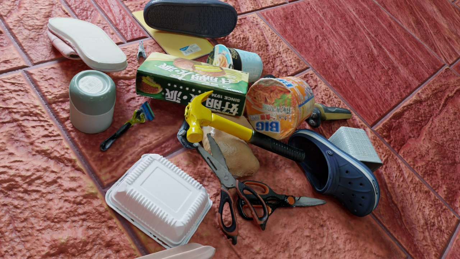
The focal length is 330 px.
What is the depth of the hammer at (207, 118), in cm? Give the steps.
Edge pixels: (186, 132), (304, 154)
True size across the view ~ 25.0 cm
Size in pixels = sqrt((304 - 186)**2 + (154 - 132)**2) = 120 px
Distance = focal length * true size / size in pixels = 330 * 25.0 / 120 = 68.8 cm
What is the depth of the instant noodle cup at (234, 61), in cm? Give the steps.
Edge pixels: (212, 49), (261, 72)
True size across the view ~ 14.1 cm
Size in pixels = sqrt((261 - 212)**2 + (72 - 49)**2) = 54 px
Distance = focal length * true size / size in pixels = 330 * 14.1 / 54 = 86.2 cm
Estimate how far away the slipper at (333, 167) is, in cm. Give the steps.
Edge pixels: (288, 141), (378, 202)
True size across the view ~ 25.2 cm
Size in pixels = sqrt((378 - 288)**2 + (202 - 141)**2) = 109 px
Distance = focal length * true size / size in pixels = 330 * 25.2 / 109 = 76.3 cm
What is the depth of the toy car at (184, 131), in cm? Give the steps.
Edge pixels: (184, 118), (193, 149)
True size across the view ~ 7.1 cm
Size in pixels = sqrt((193 - 184)**2 + (149 - 118)**2) = 32 px
Distance = focal length * true size / size in pixels = 330 * 7.1 / 32 = 73.2 cm
